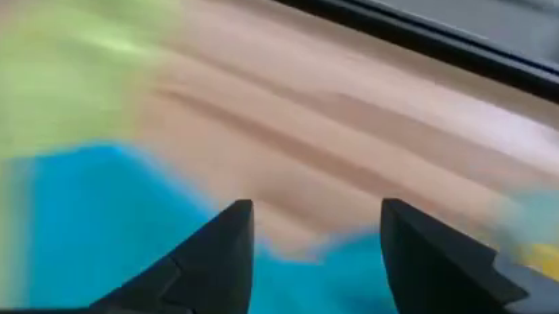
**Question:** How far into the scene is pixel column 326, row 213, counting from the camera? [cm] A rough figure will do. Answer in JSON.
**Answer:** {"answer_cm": 30}

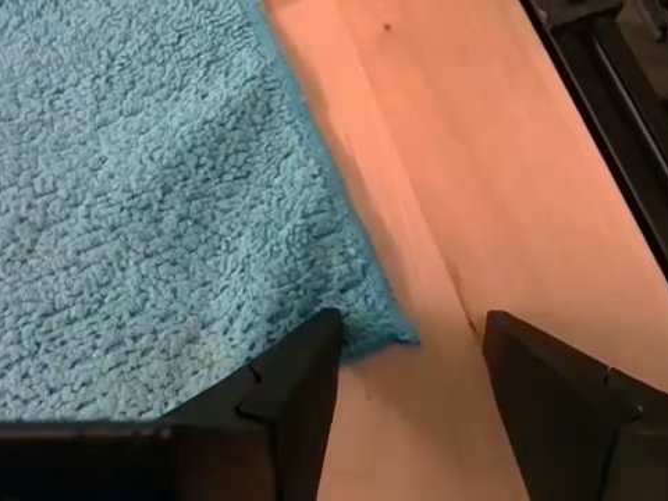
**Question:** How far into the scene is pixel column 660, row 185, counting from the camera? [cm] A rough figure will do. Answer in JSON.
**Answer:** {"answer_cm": 10}

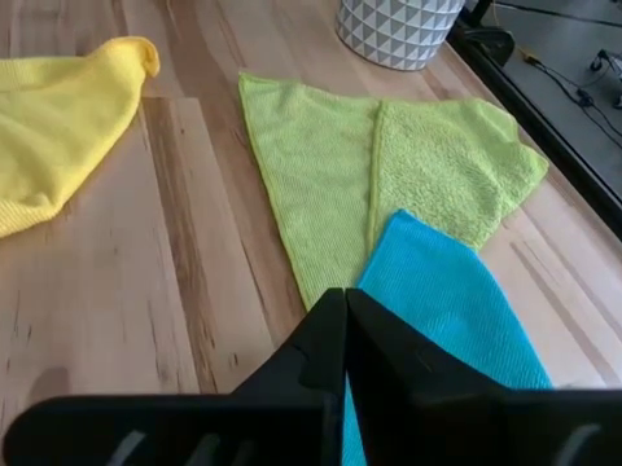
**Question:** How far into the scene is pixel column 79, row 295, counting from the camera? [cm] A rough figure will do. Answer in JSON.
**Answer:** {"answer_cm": 23}

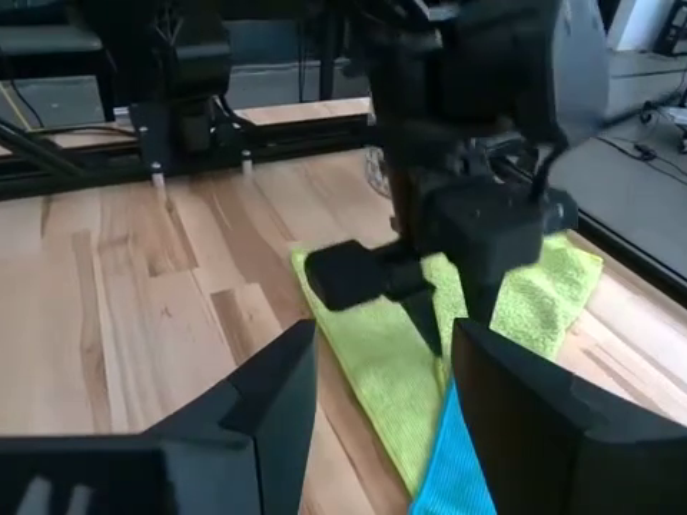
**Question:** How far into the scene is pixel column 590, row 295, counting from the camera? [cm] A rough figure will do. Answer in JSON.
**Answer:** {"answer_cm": 45}

